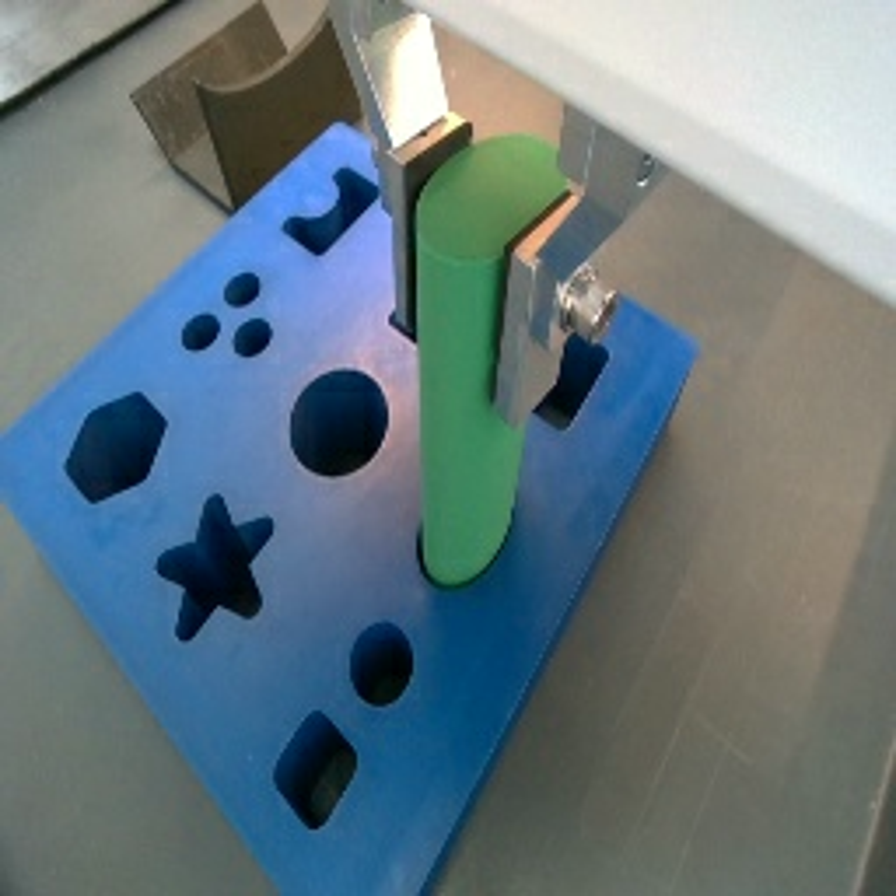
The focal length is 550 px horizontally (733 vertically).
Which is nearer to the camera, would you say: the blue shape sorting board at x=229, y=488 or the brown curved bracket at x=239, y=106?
the blue shape sorting board
